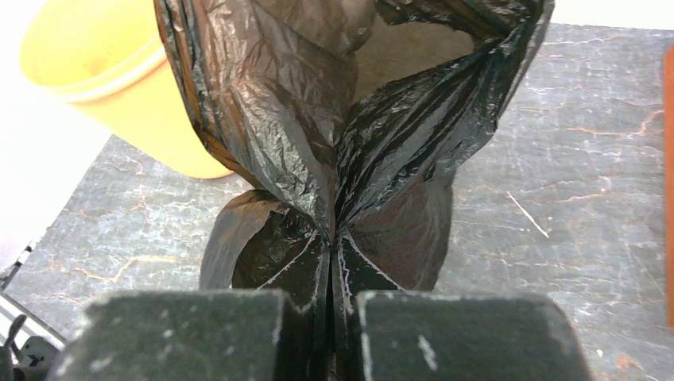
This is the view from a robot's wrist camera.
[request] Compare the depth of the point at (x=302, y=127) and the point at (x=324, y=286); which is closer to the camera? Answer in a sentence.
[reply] The point at (x=324, y=286) is closest.
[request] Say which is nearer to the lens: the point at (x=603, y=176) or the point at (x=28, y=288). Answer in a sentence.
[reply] The point at (x=603, y=176) is closer.
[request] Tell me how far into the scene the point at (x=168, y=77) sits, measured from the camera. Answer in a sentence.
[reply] It's roughly 35.6 cm from the lens.
